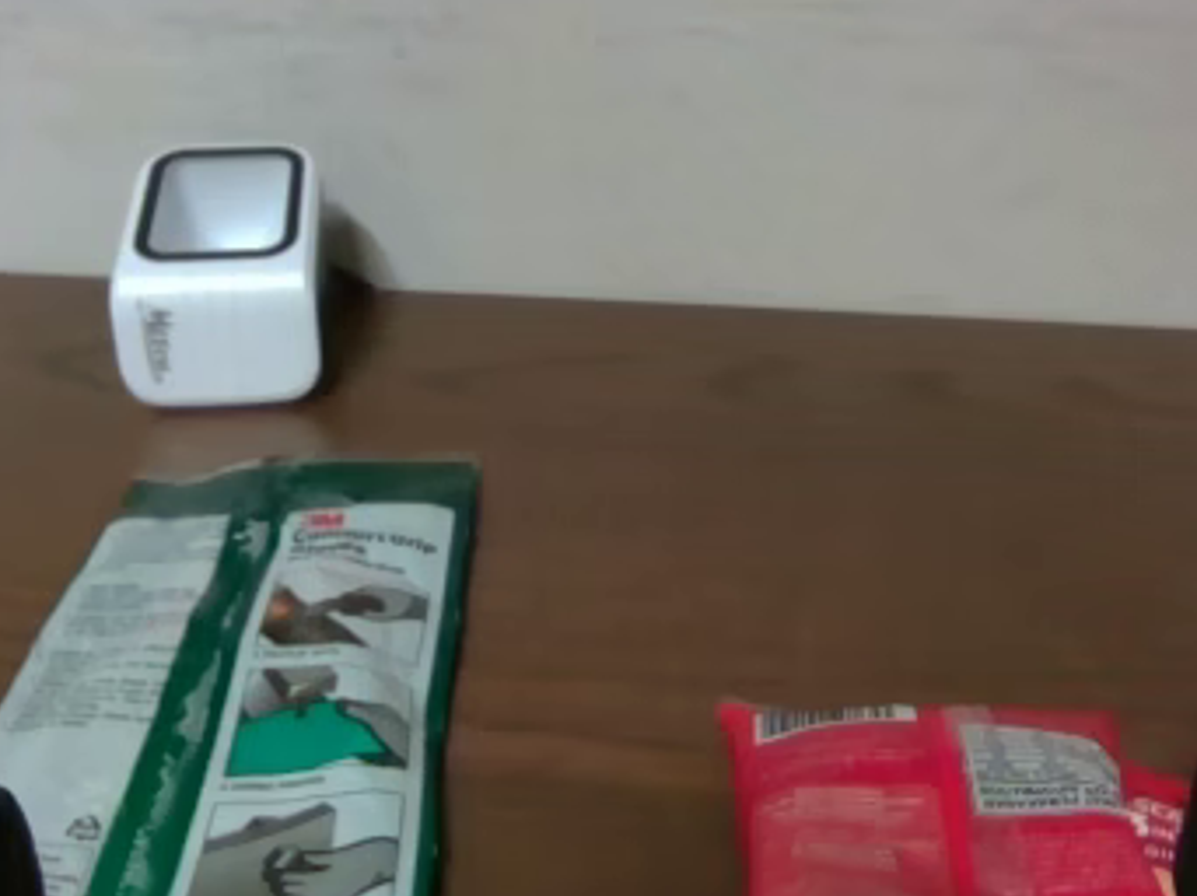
Where should a robot be, right or left of the white scanner, to pull it away from the side edge of the picture it's nearest?
Answer: Right
In image coordinates where y increases downward, which object has the smaller y value: the white scanner or the green packet located at x=218, y=729?
Answer: The white scanner
Adding atmospheric haze in post, where far objects fade toward gray, which of the white scanner or the green packet located at x=218, y=729 would fade more toward gray?
Answer: The white scanner
If a depth map placed the white scanner at the distance where the green packet located at x=218, y=729 really is, would the mapped distance for the white scanner be too low or too high?
Answer: Too low
